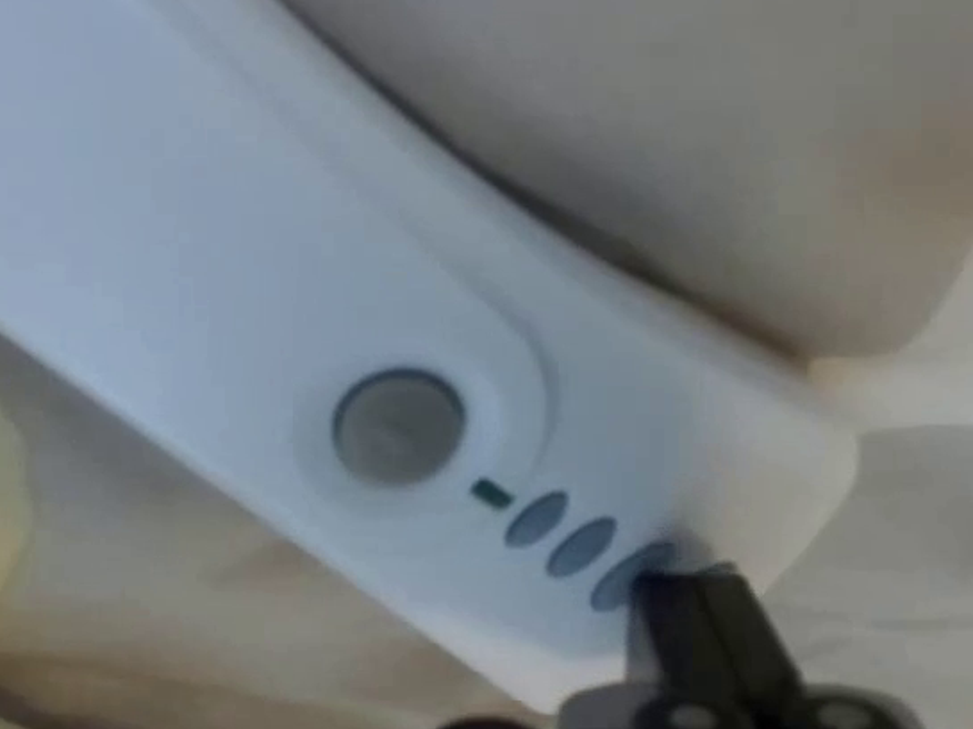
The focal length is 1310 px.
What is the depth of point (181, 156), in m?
0.129
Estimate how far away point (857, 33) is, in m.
0.137
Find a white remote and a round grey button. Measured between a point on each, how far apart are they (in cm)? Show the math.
White remote: at (150, 213), depth ~ 13.2 cm
Round grey button: at (397, 427), depth ~ 14.8 cm
Gap across the image ~ 3.2 cm
Depth gap = 14.8 - 13.2 = 1.6 cm
Straight-line distance = sqrt(gap across the image**2 + depth gap**2) = sqrt(3.2**2 + 1.6**2) = 3.6 cm
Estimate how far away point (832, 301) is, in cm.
16.1
